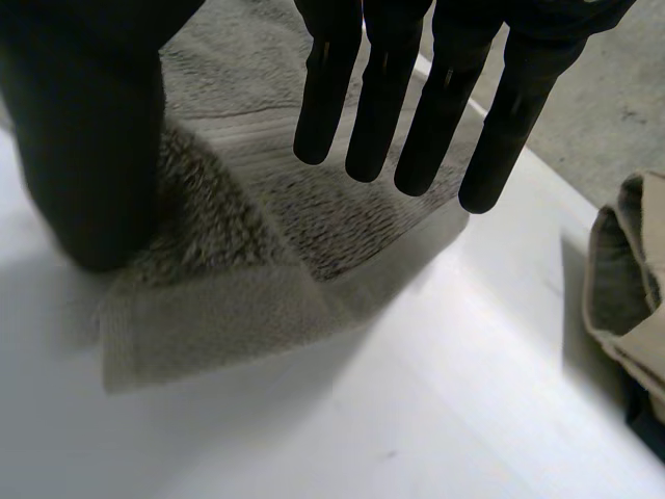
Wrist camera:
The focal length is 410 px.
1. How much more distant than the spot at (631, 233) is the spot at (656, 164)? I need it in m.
~0.282 metres
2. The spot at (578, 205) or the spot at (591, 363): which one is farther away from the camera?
the spot at (578, 205)
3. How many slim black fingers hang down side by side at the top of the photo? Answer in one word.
Four
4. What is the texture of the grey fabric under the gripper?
Fluffy, looped terry with flat woven bands
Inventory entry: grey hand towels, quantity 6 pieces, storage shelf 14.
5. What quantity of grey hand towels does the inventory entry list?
The entry lists 6 pieces.
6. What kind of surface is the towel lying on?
It is lying on a smooth white surface.
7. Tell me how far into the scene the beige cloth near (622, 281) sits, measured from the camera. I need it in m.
~0.243 metres
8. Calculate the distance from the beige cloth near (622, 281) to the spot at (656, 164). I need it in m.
~0.397 metres
